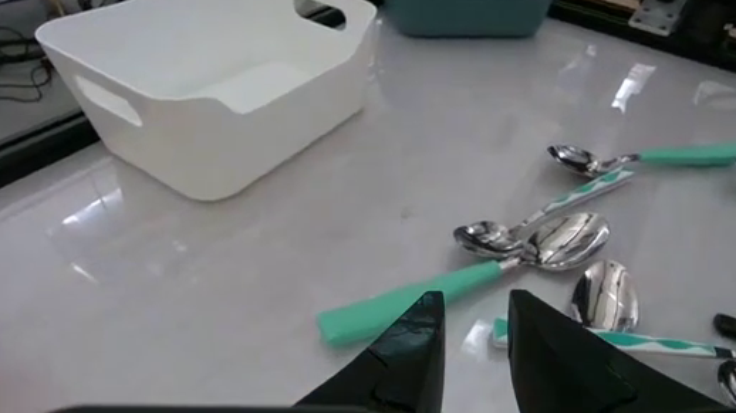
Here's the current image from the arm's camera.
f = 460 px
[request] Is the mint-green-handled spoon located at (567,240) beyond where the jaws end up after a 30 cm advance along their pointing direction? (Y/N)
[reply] N
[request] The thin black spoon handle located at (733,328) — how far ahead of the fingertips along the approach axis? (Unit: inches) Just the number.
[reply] 5.5
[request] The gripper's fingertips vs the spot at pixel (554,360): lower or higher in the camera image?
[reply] higher
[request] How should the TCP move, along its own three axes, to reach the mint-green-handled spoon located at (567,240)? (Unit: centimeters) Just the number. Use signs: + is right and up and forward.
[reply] (7.8, -4.7, 17.6)
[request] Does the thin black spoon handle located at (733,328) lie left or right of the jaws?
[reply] right
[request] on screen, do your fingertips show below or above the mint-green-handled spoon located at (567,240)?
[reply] below
